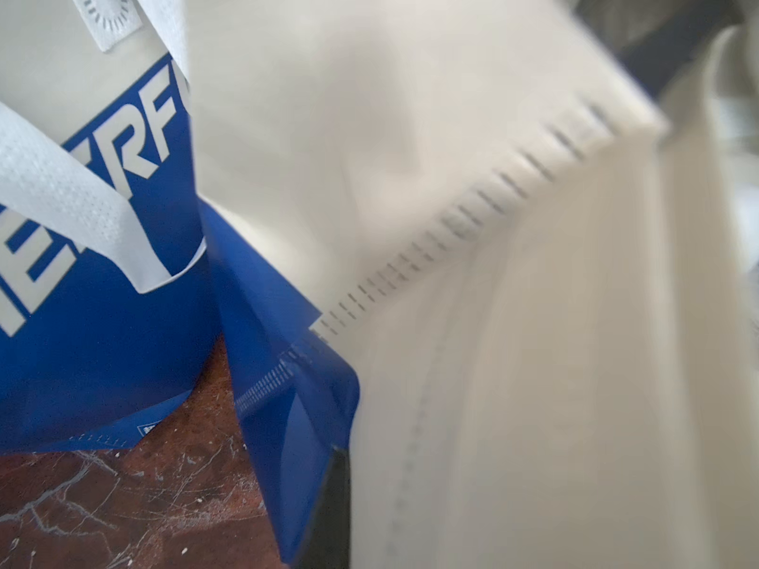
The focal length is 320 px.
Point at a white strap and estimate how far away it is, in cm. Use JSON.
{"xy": [66, 190], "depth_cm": 9.6}
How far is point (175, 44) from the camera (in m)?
0.126
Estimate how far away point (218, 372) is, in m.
0.264
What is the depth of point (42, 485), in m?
0.209
